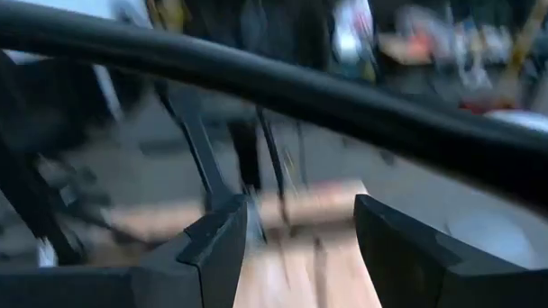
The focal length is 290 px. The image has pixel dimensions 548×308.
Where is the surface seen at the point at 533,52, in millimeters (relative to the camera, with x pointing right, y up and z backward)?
(1788, 700, -1980)

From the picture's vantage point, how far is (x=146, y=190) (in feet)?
6.871

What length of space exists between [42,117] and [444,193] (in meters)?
2.682

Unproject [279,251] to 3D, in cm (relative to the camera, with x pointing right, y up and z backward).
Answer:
(1.4, -23.5, -69.7)

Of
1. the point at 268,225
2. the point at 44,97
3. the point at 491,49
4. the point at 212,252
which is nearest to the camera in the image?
the point at 212,252

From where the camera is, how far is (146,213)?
32.55 inches

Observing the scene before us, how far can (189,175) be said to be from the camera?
7.326ft

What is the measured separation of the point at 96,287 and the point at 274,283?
649mm

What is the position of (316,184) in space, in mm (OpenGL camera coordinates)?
(318, -223, -2152)

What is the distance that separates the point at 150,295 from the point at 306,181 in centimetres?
216.2

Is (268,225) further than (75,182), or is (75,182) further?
(75,182)

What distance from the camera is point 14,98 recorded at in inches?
80.48

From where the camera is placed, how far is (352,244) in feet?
2.307

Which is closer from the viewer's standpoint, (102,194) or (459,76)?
(102,194)

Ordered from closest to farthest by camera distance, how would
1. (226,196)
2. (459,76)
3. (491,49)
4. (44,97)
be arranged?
(226,196), (491,49), (44,97), (459,76)

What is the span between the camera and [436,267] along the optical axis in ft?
0.195

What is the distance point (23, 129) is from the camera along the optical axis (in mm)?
1675

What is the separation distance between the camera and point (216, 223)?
3.09 inches

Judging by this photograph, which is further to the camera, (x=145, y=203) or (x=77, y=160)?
(x=77, y=160)

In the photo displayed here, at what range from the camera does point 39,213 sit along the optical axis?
56.0cm

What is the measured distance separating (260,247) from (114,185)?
1873mm

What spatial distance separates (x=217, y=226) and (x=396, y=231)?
0.047m
